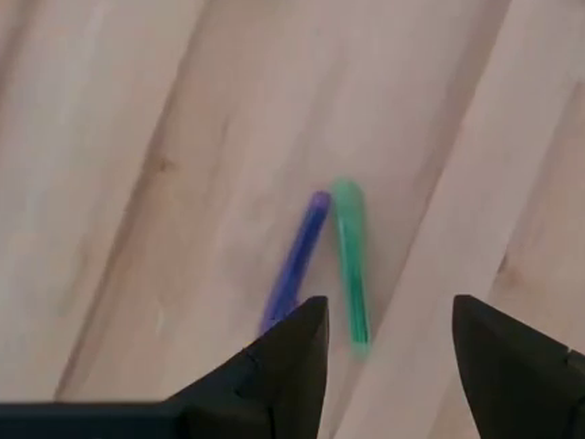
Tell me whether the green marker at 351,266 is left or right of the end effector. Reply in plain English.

Relative to my fingers, the green marker at 351,266 is on my left.

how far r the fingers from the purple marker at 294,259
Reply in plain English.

The purple marker at 294,259 sits 11.6 centimeters from the gripper's fingertips.

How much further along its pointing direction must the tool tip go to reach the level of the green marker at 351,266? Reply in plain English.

The fingertips would draw level with the green marker at 351,266 after a forward move of 10.7 centimeters.

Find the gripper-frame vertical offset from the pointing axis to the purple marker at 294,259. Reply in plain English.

The up/down move of the end effector in its own frame that lines it up with the purple marker at 294,259 is 2.7 centimeters down.

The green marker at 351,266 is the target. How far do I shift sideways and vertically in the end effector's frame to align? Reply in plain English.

The alignment correction needed for the green marker at 351,266 in the gripper frame is 1.2 centimeters left and 3.1 centimeters down.

